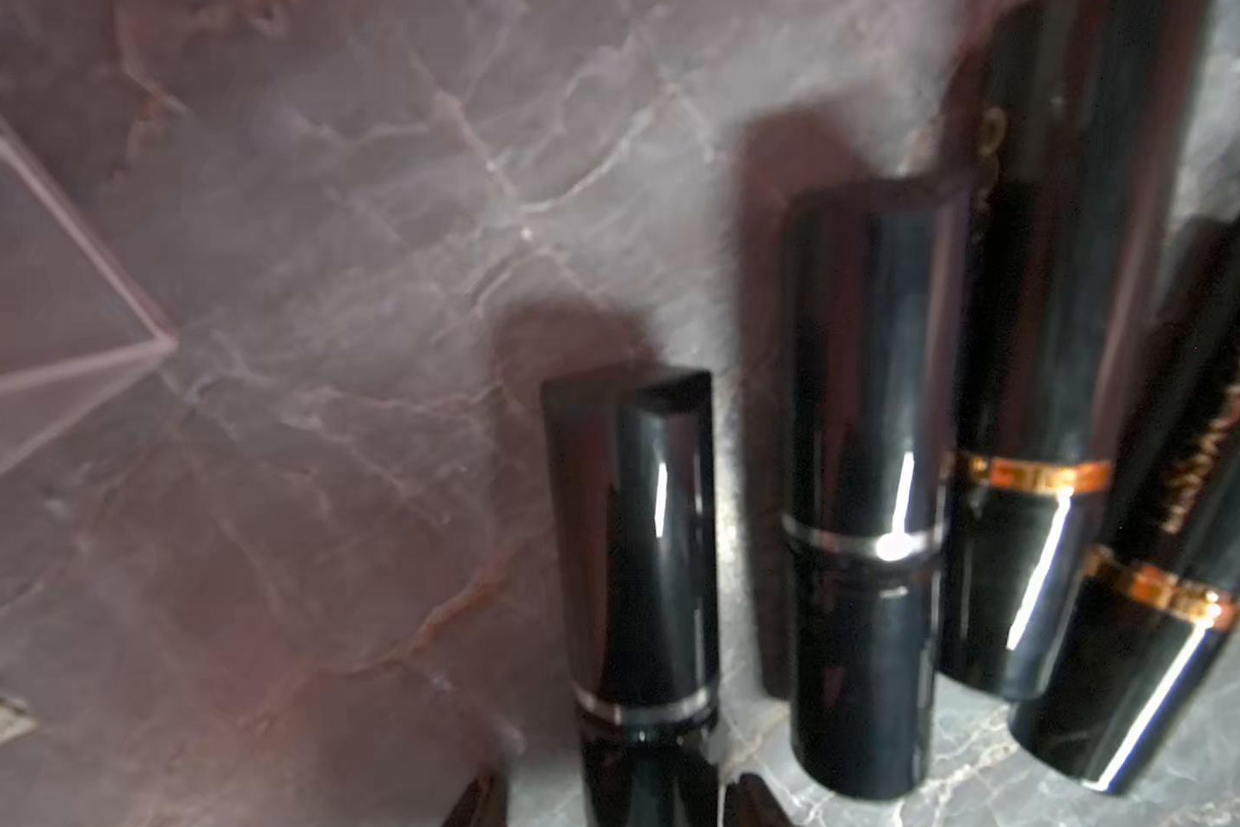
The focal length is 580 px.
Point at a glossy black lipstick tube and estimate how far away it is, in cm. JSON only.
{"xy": [659, 796], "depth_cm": 7.5}
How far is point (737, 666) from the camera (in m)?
0.095
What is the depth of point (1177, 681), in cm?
8.5
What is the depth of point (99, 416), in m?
0.071
